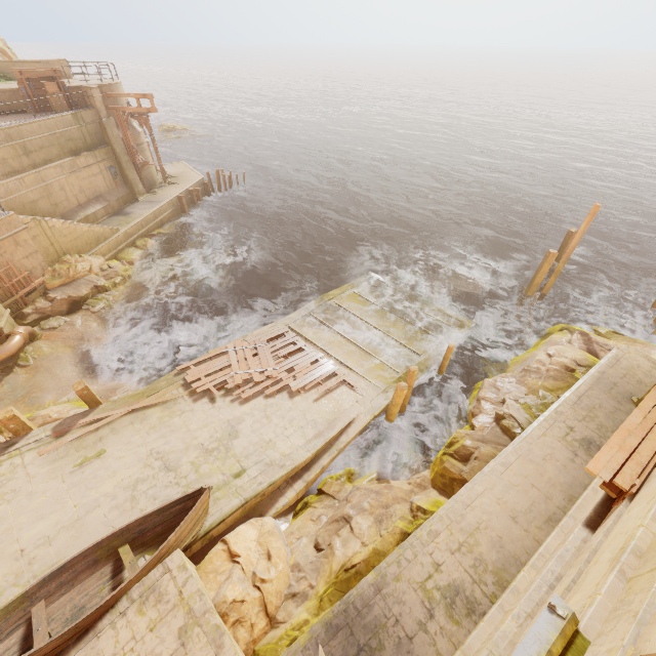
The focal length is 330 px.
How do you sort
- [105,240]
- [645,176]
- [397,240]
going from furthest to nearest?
[645,176] → [397,240] → [105,240]

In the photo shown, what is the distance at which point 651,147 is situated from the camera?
49.9 metres

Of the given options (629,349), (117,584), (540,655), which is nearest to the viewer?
(540,655)

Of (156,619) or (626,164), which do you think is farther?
(626,164)

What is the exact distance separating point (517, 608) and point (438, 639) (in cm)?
162

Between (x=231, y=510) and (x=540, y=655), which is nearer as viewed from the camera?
(x=540, y=655)

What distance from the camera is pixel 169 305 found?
1845cm

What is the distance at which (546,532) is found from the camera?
7129 mm

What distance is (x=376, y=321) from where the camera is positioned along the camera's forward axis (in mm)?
16969

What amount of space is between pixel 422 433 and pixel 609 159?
53.8 metres

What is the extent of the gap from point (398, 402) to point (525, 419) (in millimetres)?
4065

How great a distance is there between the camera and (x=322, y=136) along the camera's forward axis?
174 feet

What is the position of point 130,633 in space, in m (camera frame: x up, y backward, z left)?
(-5.47, -5.86, 3.53)

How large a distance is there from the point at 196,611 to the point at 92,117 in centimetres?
2753

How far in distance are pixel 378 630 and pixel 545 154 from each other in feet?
191

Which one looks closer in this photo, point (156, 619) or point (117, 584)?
point (156, 619)

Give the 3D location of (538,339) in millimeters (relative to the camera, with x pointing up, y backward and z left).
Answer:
(-581, -16172, -10385)

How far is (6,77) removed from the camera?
22562mm

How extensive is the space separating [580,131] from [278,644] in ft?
263

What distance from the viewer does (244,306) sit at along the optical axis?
62.4 ft

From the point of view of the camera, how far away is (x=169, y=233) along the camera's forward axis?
2442cm

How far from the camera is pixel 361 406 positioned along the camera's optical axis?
12.5 m

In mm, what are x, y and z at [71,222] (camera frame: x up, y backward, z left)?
(5666, -17688, 13846)
